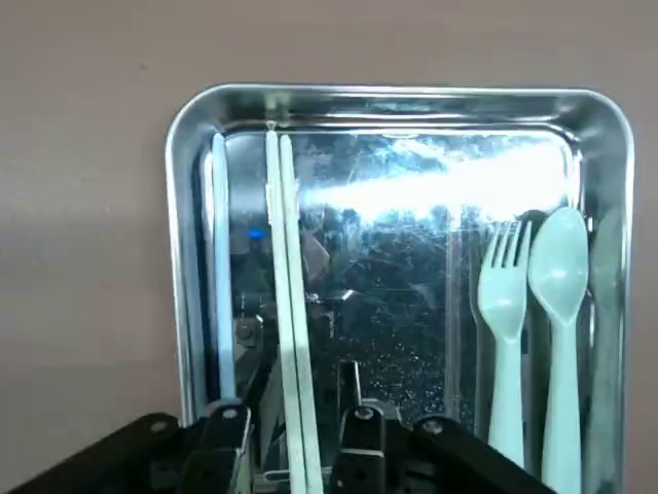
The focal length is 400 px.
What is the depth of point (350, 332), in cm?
18.7
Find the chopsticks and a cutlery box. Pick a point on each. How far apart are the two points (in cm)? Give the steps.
Chopsticks: pixel (289, 268), depth ≈ 17.5 cm
Cutlery box: pixel (400, 108), depth ≈ 17.9 cm
Gap across the image ≈ 8.7 cm
Depth gap = 17.9 - 17.5 = 0.4 cm
Distance = √(gap across the image² + depth gap²) = √(8.7² + 0.4²) = 8.7 cm
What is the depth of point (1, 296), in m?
0.17
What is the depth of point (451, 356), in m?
0.20
